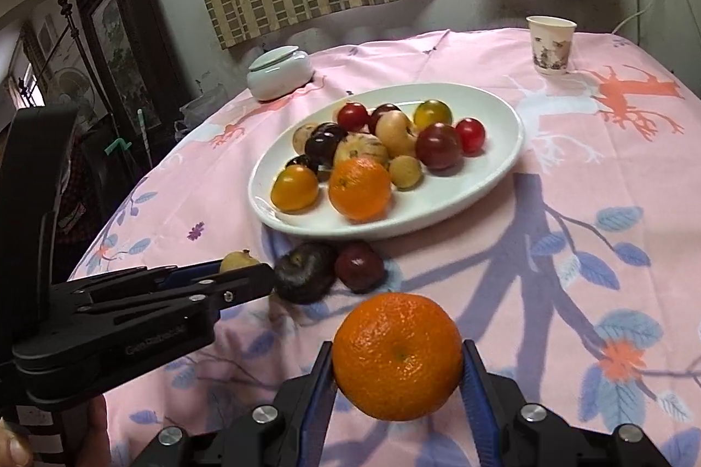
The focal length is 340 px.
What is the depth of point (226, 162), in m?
0.413
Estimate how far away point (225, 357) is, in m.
0.202
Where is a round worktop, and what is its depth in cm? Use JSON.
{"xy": [652, 169], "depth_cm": 22.4}
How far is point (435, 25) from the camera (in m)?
0.971
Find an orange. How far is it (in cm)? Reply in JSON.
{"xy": [398, 356], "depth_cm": 10.1}
